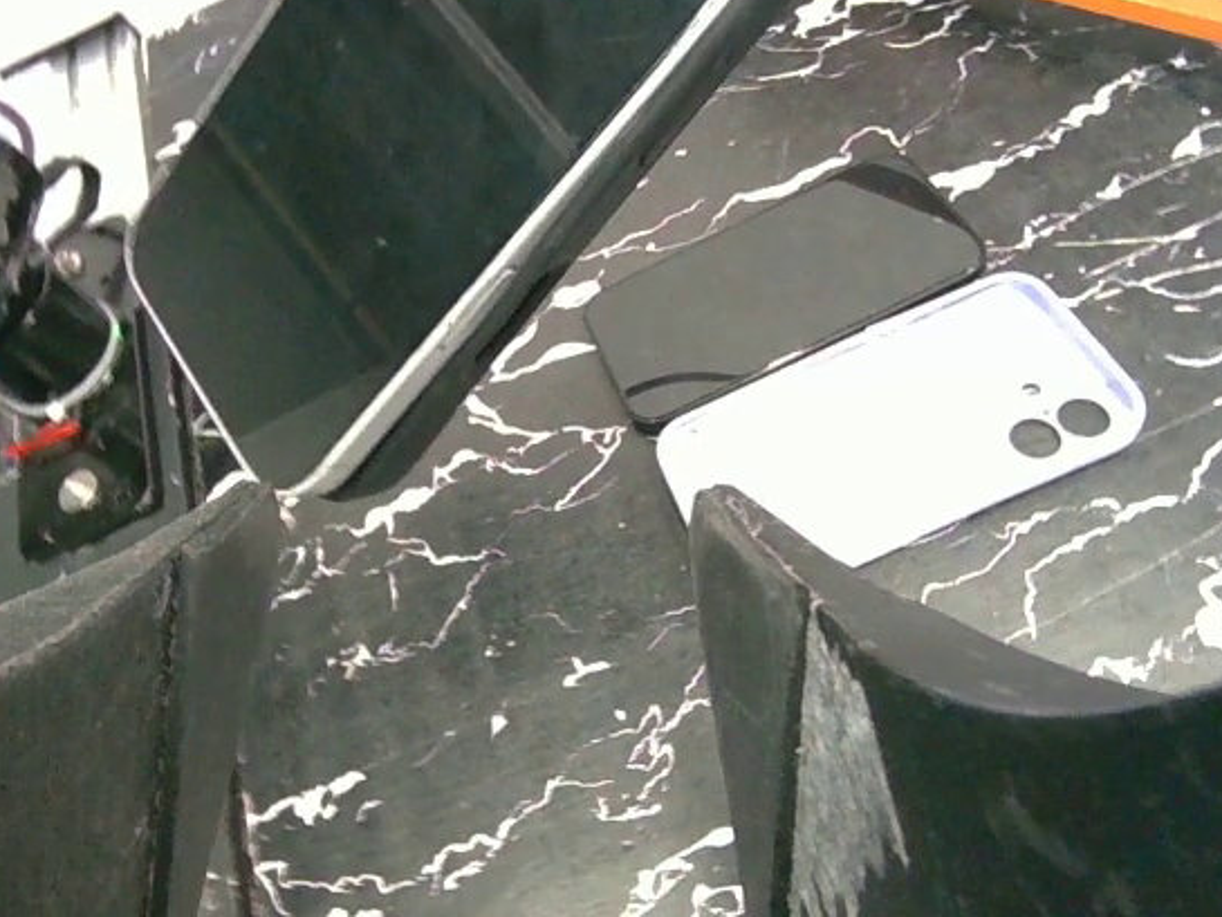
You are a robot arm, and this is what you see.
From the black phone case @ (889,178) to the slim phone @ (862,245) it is 3.6 cm.
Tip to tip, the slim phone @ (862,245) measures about 14.8 cm.
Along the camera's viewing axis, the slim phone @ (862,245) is 37.9 cm out.
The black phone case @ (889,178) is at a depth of 39.3 cm.
